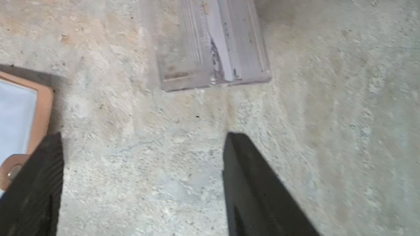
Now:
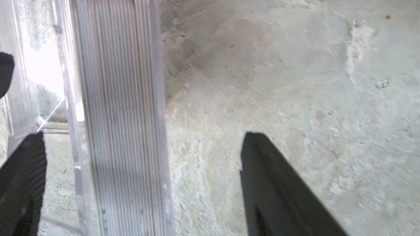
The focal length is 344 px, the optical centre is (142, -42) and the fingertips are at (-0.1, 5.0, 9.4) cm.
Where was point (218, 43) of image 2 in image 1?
out of view
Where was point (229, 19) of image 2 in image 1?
out of view
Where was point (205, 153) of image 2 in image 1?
[277, 80]
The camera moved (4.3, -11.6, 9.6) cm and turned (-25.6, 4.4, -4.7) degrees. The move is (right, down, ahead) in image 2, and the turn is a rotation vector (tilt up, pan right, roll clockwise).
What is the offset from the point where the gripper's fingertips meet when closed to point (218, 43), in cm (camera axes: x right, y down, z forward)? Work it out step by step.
Same point in image 1: out of view, so can't triangulate
Estimated depth ≈ 15.4 cm
Right of the camera ≈ 3.4 cm
Down from the camera ≈ 3.5 cm
Offset = (right, down, depth) - fingertips = (3.4, 3.5, 15.4) - (-0.1, 5.0, 9.4) = (3.5, -1.5, 6.0) cm
Between the fingers? no
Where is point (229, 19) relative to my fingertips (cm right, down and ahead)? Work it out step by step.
Same point in image 1: out of view, so can't triangulate
Estimated depth ≈ 15.0 cm
Right of the camera ≈ 3.8 cm
Down from the camera ≈ 2.5 cm
Offset = (right, down, depth) - fingertips = (3.8, 2.5, 15.0) - (-0.1, 5.0, 9.4) = (3.9, -2.5, 5.6) cm
Between the fingers? no
